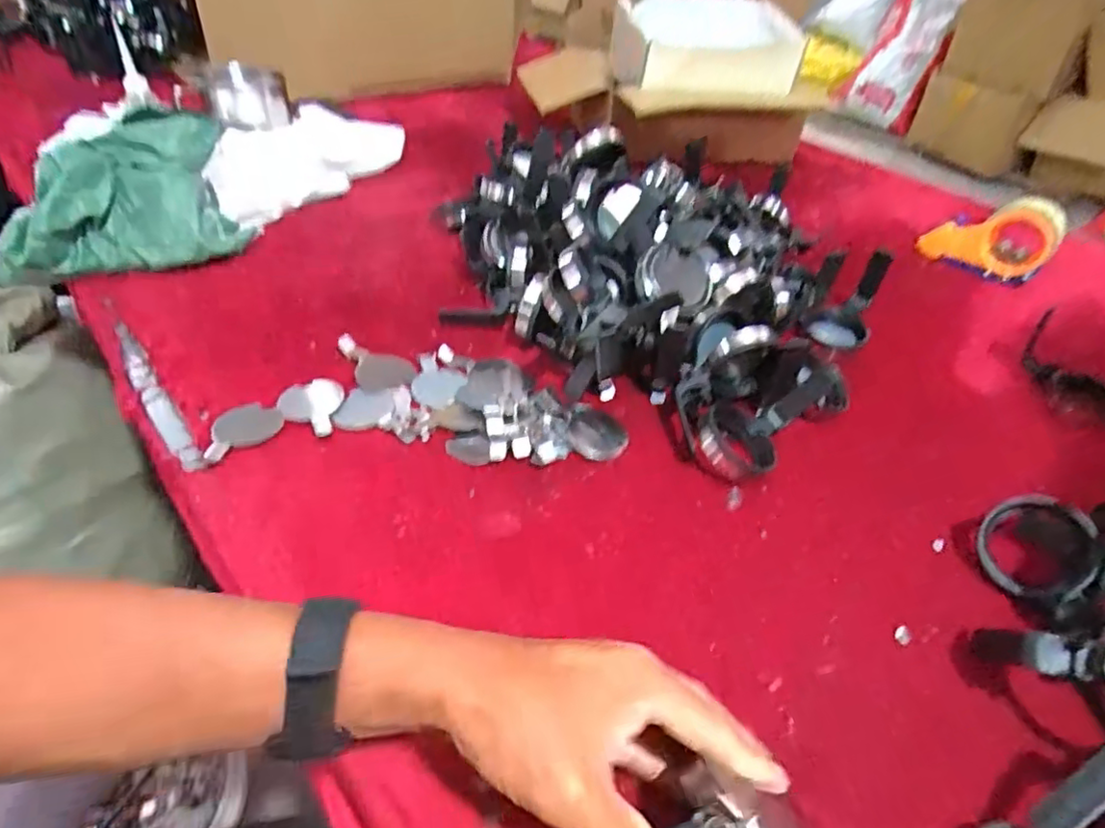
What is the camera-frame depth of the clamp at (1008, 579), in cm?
47.6
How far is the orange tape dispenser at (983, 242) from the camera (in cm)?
88.9
